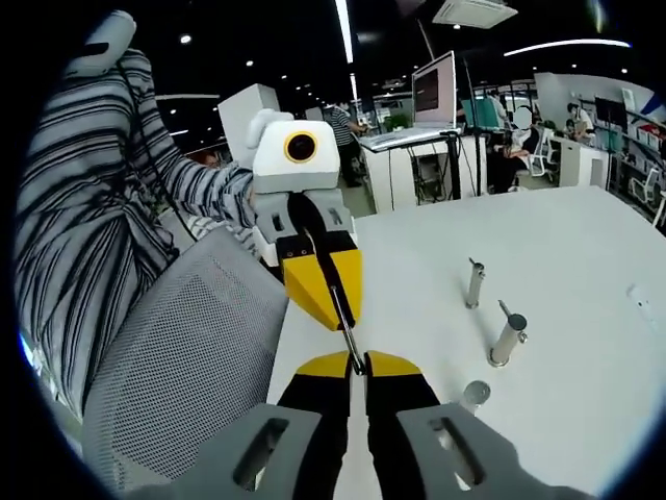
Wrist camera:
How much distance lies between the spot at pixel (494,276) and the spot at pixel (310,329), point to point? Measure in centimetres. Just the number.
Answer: 27.4
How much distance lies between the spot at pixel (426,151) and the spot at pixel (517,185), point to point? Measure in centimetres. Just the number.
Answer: 114.2
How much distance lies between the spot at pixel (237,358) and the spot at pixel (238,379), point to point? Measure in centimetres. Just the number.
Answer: 2.8
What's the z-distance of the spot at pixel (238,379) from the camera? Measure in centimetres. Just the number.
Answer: 21.6
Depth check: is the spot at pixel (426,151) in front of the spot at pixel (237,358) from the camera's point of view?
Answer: No
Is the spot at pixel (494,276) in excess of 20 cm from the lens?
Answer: Yes
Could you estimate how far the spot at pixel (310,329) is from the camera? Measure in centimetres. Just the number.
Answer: 27.8
